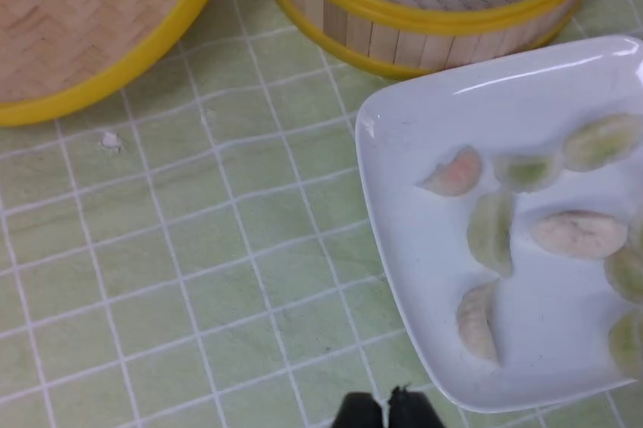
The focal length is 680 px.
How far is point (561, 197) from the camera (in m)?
0.467
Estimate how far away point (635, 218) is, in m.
0.462
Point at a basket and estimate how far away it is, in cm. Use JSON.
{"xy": [404, 35], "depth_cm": 44.4}
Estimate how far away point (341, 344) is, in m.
0.439
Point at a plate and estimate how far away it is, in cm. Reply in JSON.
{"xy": [505, 103], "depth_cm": 48.4}
